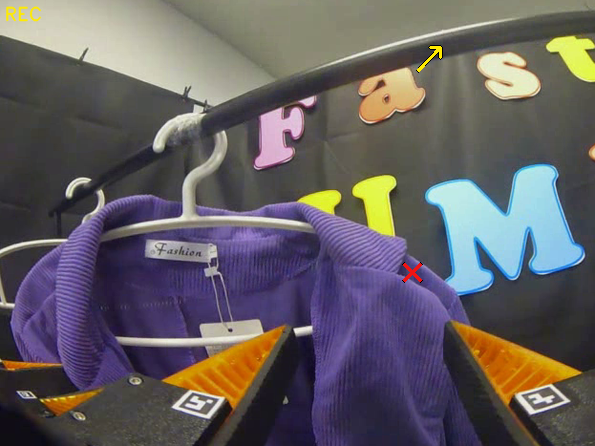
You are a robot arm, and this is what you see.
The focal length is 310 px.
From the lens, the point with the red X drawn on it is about 0.212m away.
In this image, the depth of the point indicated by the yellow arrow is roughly 0.123m.
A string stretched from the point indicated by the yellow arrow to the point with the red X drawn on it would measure 0.174m.
